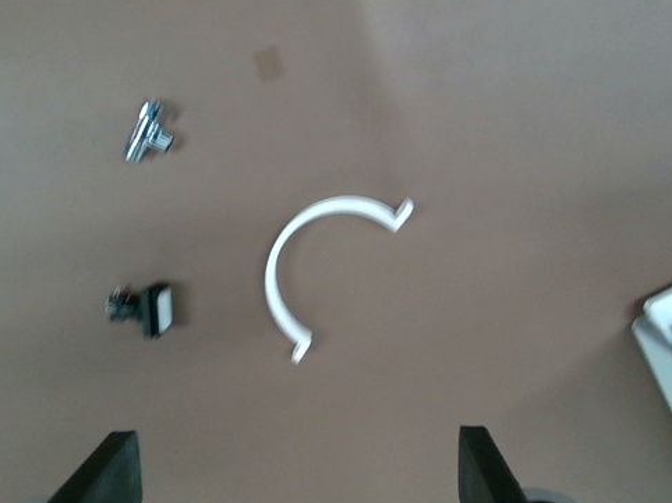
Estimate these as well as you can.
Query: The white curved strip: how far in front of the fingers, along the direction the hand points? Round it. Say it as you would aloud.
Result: Thirty-eight centimetres
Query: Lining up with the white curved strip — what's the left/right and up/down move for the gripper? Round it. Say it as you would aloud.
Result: Right three centimetres; up six centimetres
